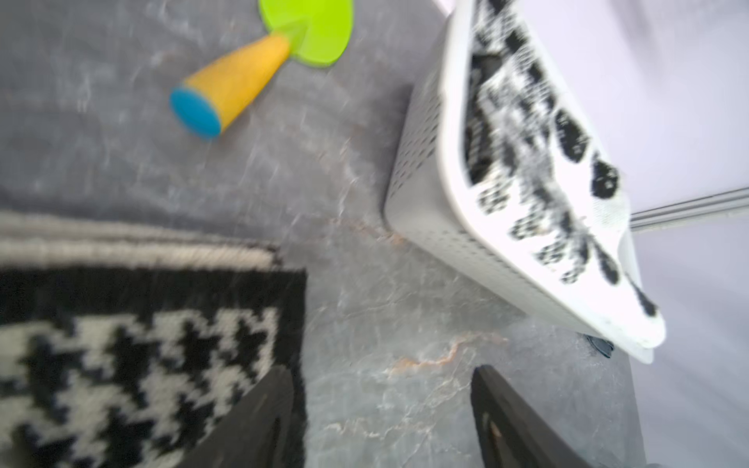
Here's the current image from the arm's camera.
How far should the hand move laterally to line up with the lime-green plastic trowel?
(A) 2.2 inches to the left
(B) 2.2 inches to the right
A
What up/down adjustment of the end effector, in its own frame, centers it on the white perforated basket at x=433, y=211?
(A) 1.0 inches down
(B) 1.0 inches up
B
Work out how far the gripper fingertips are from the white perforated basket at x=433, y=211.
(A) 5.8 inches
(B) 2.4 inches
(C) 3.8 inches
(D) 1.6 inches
C
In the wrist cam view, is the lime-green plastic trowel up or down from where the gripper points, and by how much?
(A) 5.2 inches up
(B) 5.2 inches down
A
